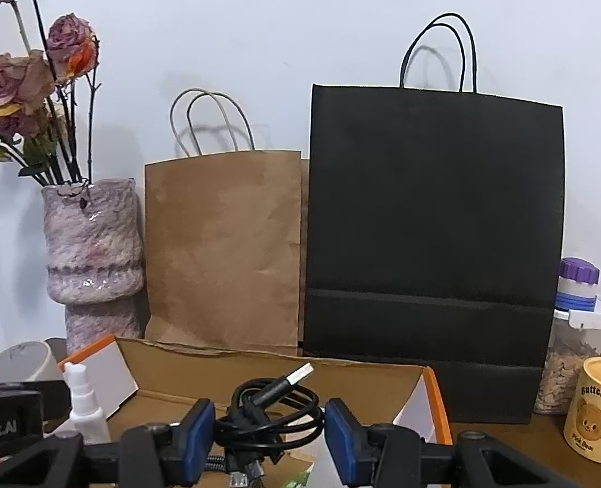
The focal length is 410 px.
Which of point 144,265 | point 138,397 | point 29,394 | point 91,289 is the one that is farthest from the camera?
point 144,265

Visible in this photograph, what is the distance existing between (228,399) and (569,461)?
35.5cm

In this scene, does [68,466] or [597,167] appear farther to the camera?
[597,167]

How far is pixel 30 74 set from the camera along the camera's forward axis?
0.338m

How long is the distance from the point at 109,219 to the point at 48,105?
17.6 cm

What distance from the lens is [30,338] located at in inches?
24.84

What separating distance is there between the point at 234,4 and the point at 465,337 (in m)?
0.498

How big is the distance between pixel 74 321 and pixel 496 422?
516 millimetres

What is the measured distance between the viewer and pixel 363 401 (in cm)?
36.7

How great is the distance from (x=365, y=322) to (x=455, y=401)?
12.8cm

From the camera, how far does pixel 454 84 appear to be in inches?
18.00

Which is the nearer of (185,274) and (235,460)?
(235,460)

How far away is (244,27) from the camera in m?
0.491

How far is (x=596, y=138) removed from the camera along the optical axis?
1.399 ft

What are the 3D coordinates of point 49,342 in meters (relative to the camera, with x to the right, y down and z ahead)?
(-0.402, 0.145, 0.558)

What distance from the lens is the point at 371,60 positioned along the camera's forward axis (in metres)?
0.470

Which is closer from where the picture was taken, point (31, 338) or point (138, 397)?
point (138, 397)

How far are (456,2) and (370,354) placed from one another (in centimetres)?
45.0

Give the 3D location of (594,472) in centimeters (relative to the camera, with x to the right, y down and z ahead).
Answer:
(28.2, 19.5, 26.6)

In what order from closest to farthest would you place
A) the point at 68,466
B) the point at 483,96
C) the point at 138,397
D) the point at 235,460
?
the point at 68,466
the point at 235,460
the point at 483,96
the point at 138,397

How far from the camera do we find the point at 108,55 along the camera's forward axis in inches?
20.87

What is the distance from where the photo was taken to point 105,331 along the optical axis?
0.471 metres

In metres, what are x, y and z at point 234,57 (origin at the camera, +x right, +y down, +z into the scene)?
(-0.081, -0.249, 0.499)
